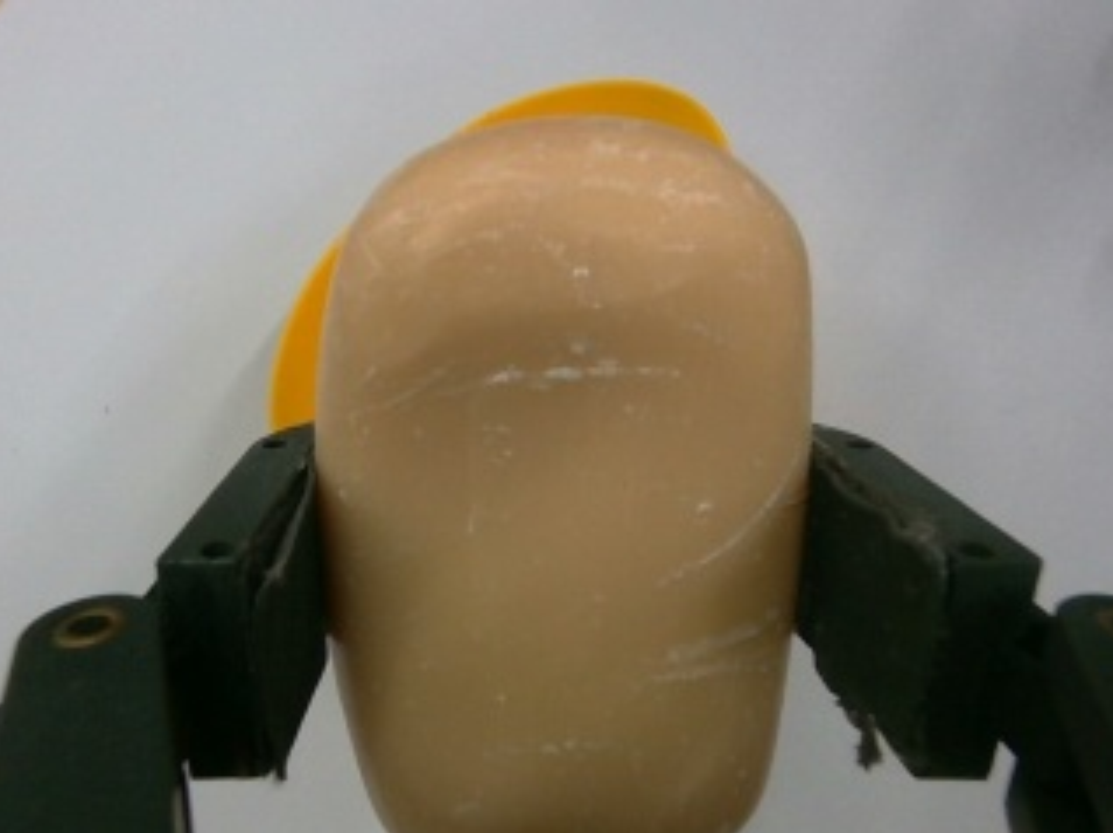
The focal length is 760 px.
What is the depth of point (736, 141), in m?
0.246
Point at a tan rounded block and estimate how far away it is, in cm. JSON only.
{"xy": [565, 376], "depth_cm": 7.5}
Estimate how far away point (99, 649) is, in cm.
6.4
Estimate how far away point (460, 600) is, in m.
0.079
